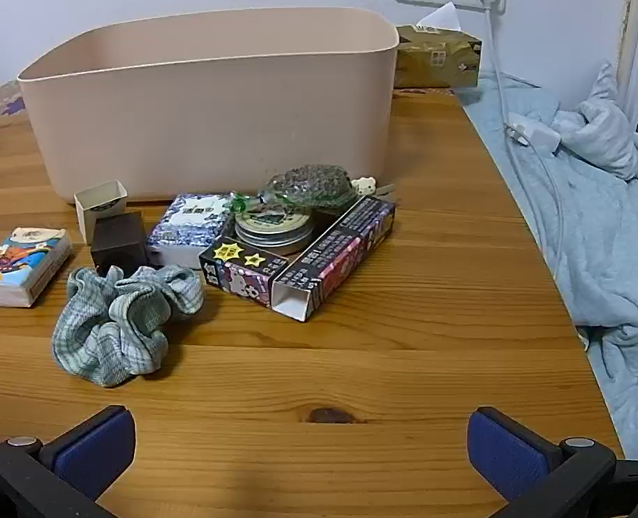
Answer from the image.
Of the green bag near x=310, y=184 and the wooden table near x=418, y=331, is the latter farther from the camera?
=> No.
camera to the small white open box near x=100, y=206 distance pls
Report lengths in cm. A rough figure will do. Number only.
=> 32
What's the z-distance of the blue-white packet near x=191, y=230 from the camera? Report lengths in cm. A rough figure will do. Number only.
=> 33
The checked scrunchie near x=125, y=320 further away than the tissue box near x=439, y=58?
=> No.
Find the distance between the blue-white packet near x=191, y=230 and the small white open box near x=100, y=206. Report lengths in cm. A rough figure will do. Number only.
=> 6
